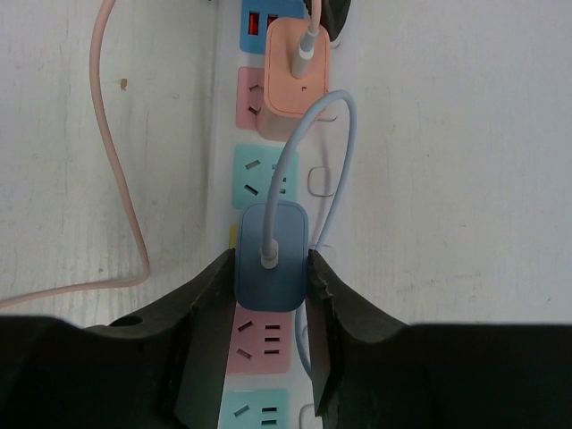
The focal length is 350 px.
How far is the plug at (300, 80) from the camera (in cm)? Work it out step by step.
True span ≈ 2.7 cm
Edges: (264, 77), (328, 84)
Apparent span = √((328 − 264)² + (84 − 77)²) = 64 px
Depth = focal length × true span / apparent span = 350 × 2.7 / 64 = 14.8 cm
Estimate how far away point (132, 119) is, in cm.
19.8
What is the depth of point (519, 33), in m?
0.248
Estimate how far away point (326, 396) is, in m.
0.081
